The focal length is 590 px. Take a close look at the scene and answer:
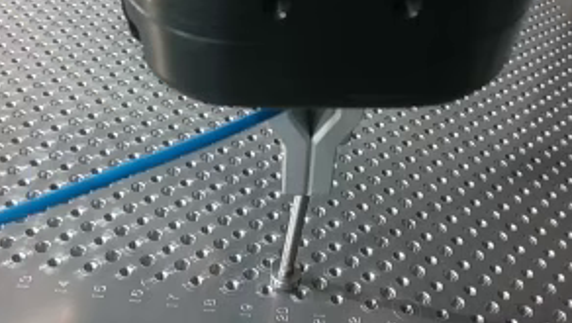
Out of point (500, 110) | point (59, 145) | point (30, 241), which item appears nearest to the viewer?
point (30, 241)

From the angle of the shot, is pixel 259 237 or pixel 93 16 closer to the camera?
pixel 259 237

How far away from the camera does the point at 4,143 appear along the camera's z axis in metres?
0.400

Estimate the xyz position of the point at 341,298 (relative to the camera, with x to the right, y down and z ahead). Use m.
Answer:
(0.032, 0.078, 0.340)

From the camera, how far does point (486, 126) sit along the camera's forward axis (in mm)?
501

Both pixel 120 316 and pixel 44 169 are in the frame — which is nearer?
pixel 120 316

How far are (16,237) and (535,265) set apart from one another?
316mm

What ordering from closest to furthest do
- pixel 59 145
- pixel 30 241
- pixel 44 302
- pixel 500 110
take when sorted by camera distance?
pixel 44 302 → pixel 30 241 → pixel 59 145 → pixel 500 110

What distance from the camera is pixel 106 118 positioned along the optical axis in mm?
437

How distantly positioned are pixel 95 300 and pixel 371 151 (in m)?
0.230

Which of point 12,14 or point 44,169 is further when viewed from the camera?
point 12,14

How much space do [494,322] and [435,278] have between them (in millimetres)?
39

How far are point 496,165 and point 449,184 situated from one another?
0.052 meters

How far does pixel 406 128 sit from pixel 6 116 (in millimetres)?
304

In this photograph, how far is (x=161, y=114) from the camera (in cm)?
45.1

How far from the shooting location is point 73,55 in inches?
19.64

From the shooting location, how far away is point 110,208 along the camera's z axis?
36.7 centimetres

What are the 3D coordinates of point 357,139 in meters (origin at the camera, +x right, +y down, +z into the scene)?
(0.055, -0.017, 0.461)

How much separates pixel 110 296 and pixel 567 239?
0.965 feet

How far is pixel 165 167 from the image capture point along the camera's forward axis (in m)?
0.404

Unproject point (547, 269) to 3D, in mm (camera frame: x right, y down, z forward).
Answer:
(163, 67, 382)

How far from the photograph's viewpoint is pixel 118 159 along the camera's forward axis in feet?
1.325

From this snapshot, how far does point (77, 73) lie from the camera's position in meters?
0.478
